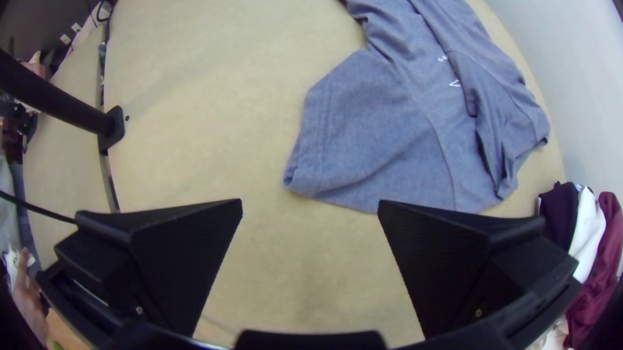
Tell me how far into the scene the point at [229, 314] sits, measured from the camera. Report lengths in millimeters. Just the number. 171
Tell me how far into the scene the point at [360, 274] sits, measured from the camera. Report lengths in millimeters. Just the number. 192
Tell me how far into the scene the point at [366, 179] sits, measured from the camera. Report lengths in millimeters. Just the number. 211
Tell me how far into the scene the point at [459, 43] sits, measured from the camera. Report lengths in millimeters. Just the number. 245
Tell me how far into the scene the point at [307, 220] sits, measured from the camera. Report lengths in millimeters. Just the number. 199
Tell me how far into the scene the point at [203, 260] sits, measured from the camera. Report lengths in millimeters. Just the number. 67
